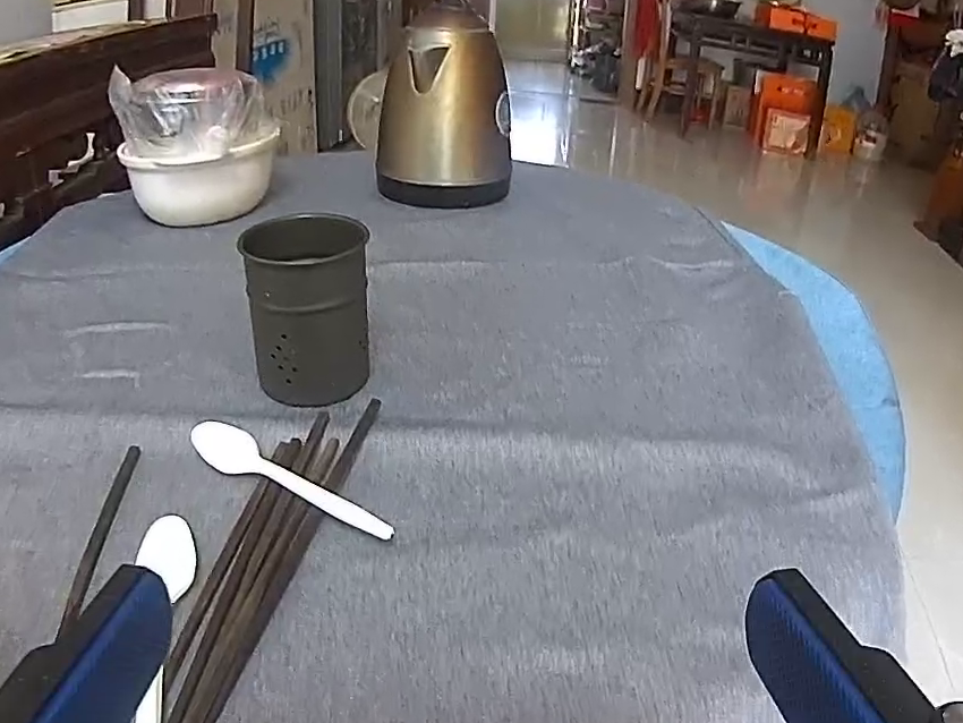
A tally swapped the sizes of the two items. Which item, the dark metal utensil holder near <305, 307> or the brass-coloured kettle, did it record as the large one?
=> the dark metal utensil holder
From a fixed spot the same distance from both, which of the dark metal utensil holder near <305, 307> or the brass-coloured kettle would need less zoom to fill the frame?
=> the brass-coloured kettle
